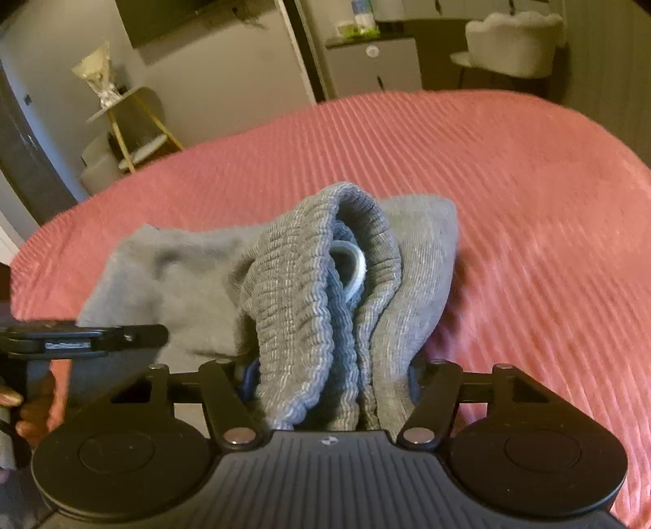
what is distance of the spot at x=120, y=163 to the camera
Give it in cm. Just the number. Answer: 157.0
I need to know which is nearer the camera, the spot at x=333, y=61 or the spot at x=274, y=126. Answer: spot at x=274, y=126
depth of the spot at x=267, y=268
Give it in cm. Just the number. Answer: 10.8
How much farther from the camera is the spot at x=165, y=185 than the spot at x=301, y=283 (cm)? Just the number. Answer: 39.0
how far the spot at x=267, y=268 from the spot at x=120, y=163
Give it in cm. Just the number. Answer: 215.4
